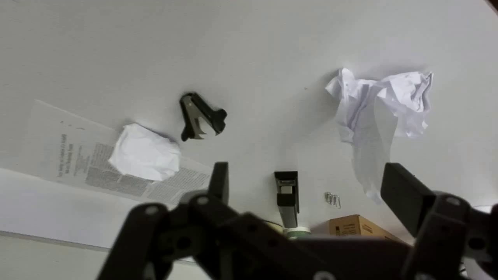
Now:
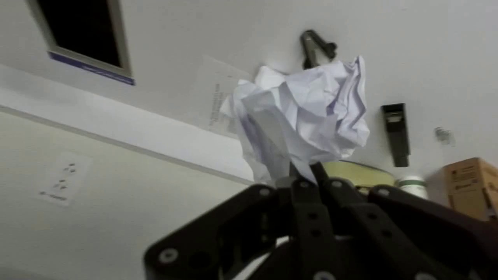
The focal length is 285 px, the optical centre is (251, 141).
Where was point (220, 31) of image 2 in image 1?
[59, 75]
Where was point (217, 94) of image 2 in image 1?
[66, 146]
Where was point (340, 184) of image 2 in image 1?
on the gripper
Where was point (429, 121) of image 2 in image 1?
[319, 186]
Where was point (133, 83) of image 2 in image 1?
out of view
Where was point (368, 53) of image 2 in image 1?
[262, 125]
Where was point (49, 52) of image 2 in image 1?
out of view
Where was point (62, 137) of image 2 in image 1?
out of view
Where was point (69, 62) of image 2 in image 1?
out of view
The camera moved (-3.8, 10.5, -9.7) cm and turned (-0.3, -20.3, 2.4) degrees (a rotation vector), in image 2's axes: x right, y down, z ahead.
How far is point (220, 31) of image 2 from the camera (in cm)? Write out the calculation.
In image 1: (59, 75)
Lens distortion: small
Corrected for the turn = (59, 75) rotated by (0.3, 20.3, -2.4) degrees = (179, 88)
Parallax in y = 88 − 31 = 57 px
Pixels from centre = 88 − 141 = -53 px
Depth = (focal length × move down − pixels from centre × move ahead) ÷ parallax = (285 × 10.5 − (-53) × (-9.7)) ÷ 57 = (2992.5 − 514.1) ÷ 57 = 2478.4 ÷ 57 = 43.5 cm
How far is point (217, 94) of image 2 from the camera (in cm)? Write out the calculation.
In image 1: (66, 146)
Lens distortion: small
Corrected for the turn = (66, 146) rotated by (0.3, 20.3, -2.4) degrees = (187, 149)
Parallax in y = 149 − 94 = 55 px
Pixels from centre = 149 − 141 = 8 px
Depth = (focal length × move down − pixels from centre × move ahead) ÷ parallax = (285 × 10.5 − 8 × (-9.7)) ÷ 55 = (2992.5 − (-77.6)) ÷ 55 = 3070.1 ÷ 55 = 55.8 cm
